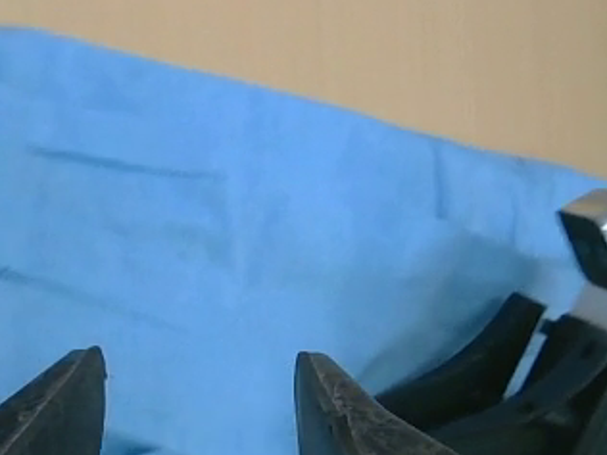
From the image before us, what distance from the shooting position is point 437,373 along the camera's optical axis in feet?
1.197

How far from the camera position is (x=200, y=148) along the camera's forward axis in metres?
0.331

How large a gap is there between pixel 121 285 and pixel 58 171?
0.167 feet

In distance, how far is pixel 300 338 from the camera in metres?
0.345

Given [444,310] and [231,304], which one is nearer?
[231,304]

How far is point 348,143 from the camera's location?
380 mm

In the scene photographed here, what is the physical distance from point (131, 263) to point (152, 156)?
0.048 meters

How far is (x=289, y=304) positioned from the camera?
34.4cm

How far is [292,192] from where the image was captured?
0.356m

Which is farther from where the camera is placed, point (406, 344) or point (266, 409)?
point (406, 344)

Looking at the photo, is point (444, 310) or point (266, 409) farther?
point (444, 310)

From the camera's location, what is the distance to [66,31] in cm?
30.7

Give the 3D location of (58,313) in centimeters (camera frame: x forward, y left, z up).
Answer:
(27.7, 9.3, -3.3)

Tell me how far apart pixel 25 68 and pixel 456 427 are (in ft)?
0.745

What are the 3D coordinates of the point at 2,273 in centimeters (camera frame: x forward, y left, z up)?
(26.6, 11.0, -1.7)

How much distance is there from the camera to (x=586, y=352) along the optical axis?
320 mm

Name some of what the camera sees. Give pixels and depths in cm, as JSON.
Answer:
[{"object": "shirt", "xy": [127, 215], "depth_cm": 30.2}]

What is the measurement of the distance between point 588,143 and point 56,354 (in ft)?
1.359
